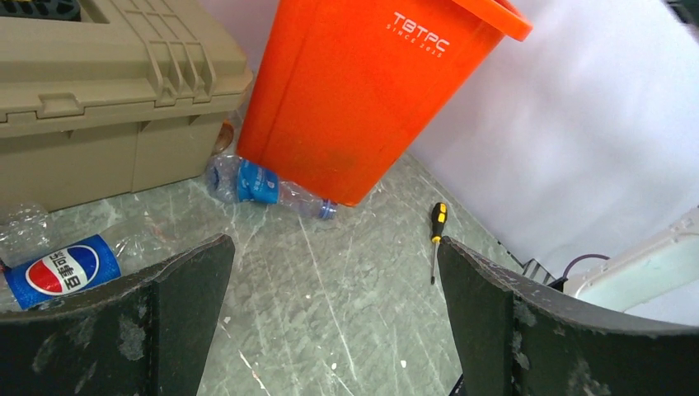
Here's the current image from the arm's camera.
So is the orange bin at pixel (370, 62) left of the fingers, or right of them? With the gripper as reference, the orange bin at pixel (370, 62) sits to the right.
So is the Pepsi bottle at pixel (241, 181) left of the fingers, or right of them? With the gripper as reference, the Pepsi bottle at pixel (241, 181) sits to the left.
